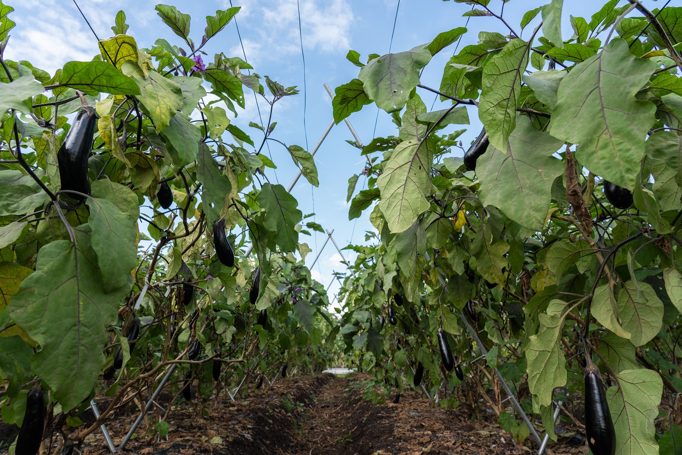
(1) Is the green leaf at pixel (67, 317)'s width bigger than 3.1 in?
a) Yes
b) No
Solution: a
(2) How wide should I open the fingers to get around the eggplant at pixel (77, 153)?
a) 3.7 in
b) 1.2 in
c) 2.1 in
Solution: c
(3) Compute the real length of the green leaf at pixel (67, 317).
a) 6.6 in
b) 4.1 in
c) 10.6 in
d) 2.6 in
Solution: c
